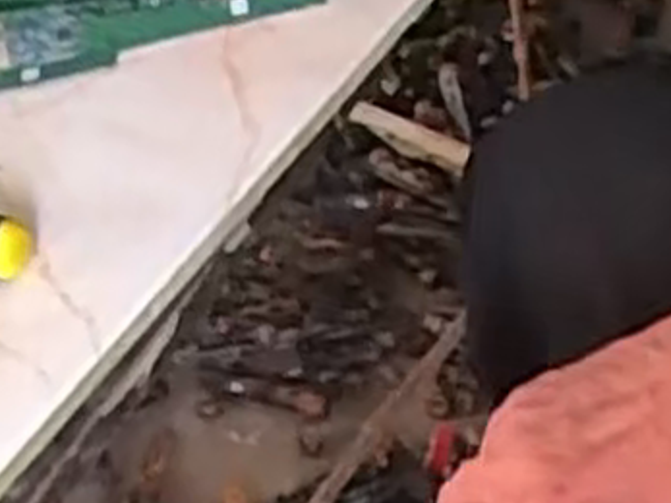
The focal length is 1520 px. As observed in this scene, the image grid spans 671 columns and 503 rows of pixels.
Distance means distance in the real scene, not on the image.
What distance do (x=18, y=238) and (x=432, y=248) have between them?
0.54 meters

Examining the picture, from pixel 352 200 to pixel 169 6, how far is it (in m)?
0.47

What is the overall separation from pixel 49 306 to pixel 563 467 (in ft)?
0.62

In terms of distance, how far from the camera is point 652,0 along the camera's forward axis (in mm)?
1127

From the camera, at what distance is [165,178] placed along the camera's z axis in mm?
553

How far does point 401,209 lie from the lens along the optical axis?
3.409 ft

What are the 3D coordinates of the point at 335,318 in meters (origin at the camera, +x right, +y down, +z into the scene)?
(0.000, 0.045, 1.025)

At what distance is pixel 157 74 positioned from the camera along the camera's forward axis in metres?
0.58

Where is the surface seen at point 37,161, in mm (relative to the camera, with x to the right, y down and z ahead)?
(-108, -32, 560)

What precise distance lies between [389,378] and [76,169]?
462 mm

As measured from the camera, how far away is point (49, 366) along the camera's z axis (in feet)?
1.64

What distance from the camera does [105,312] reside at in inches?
20.16

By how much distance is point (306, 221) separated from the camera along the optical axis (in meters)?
1.06

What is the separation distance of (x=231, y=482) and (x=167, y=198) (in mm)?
451

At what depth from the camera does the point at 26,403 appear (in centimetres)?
49.3

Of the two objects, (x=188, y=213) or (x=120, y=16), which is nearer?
(x=188, y=213)

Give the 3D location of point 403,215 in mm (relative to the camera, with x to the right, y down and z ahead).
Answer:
(46, -24, 1038)

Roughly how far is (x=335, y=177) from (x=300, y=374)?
0.484ft

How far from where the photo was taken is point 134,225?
1.771ft
